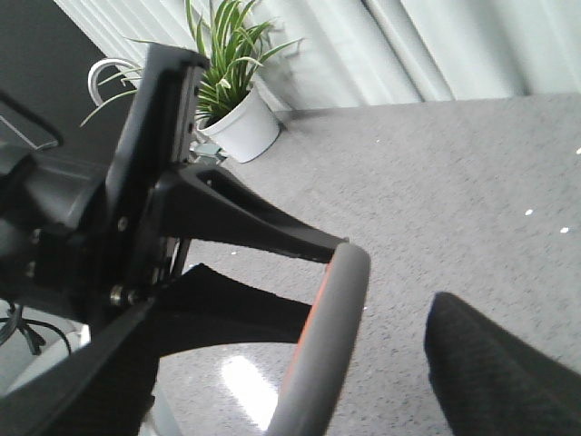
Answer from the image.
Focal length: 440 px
Operator: Depth reading at the potted plant at (238,123) (mm)?
Robot: 1027 mm
Operator: need distance the surface at (310,294) to the potted plant at (238,123)
I need it in mm.
Robot: 554 mm
Operator: what is distance of the surface at (408,392) to the camera
I need it in mm.
Robot: 410 mm
